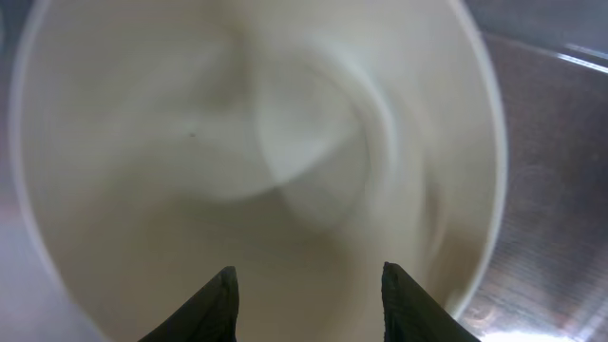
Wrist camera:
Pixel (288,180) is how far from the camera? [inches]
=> 6.3 in.
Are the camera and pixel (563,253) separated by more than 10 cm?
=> Yes.
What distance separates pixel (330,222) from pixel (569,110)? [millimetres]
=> Around 115 mm.
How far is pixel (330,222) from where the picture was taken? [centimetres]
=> Pixel (330,222) sits about 15.8 cm away.
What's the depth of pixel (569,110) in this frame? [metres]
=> It's 0.129 m away.
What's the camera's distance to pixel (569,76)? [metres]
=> Close to 0.127 m.
